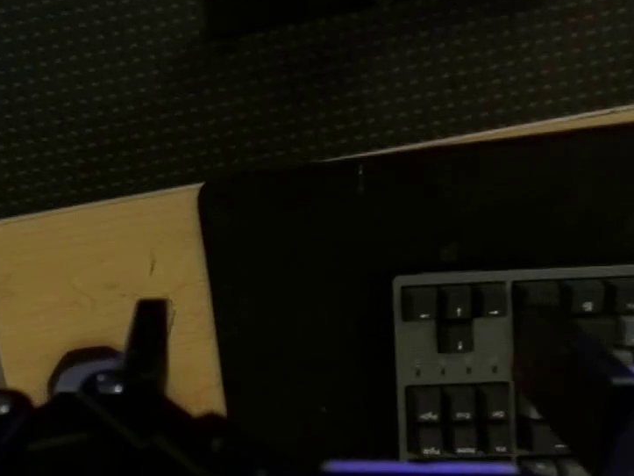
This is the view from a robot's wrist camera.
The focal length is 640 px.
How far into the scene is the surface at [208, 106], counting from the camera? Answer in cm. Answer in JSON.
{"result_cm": 111}
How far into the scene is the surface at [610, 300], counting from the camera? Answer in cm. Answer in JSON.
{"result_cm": 38}
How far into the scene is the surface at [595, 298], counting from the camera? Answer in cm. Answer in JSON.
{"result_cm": 37}
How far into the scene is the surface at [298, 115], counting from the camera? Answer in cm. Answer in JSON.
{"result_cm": 112}
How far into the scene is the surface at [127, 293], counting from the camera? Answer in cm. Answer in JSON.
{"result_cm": 38}
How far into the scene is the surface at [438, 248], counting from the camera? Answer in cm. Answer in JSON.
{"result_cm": 39}
